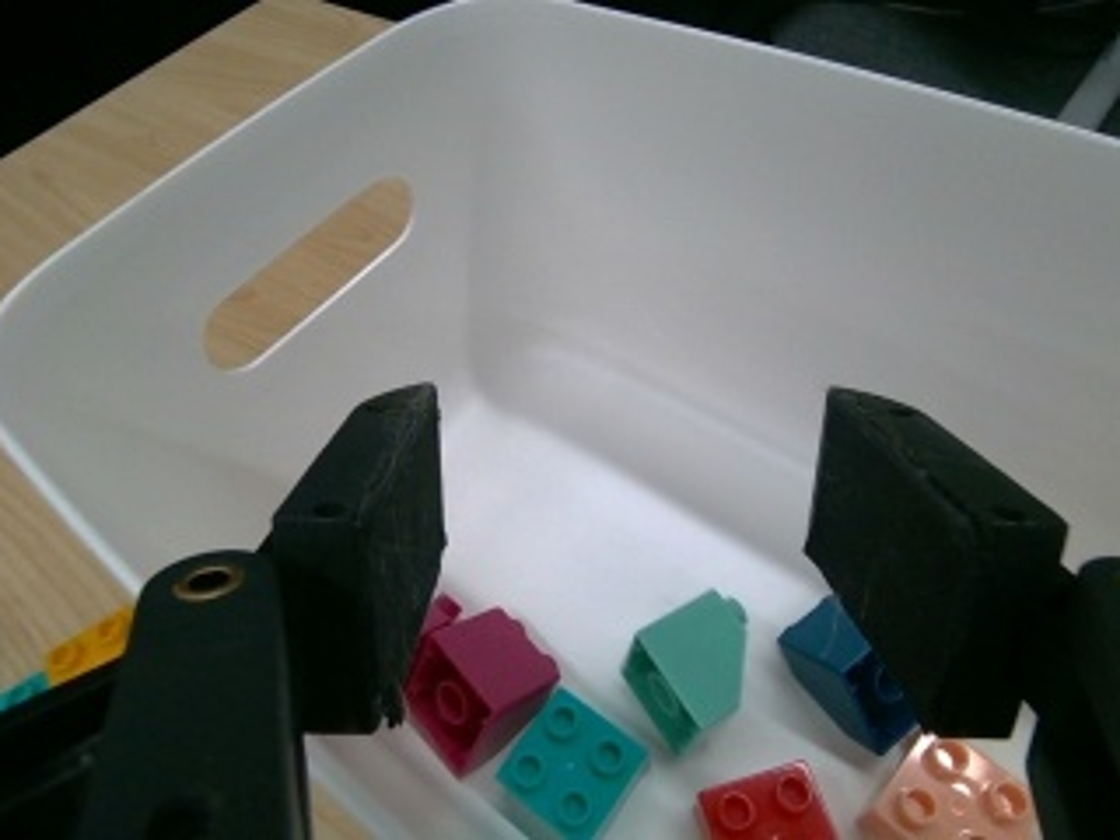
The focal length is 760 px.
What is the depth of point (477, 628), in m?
0.234
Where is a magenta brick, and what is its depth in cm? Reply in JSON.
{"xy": [481, 680], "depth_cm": 21.9}
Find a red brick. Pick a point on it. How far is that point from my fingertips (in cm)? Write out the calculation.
Where the fingertips would meet: at (625, 464), depth ~ 11.2 cm
Red brick: at (771, 806), depth ~ 19.8 cm
Forward = object depth - fingertip depth = 19.8 - 11.2 = 8.6 cm
Right of the fingertips ~ 4.5 cm
Down from the fingertips ~ 9.5 cm
Straight-line distance = sqrt(forward**2 + right**2 + down**2) = sqrt(8.6**2 + 4.5**2 + 9.5**2) = 13.6 cm
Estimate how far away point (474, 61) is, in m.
0.234
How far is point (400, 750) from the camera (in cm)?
22.7
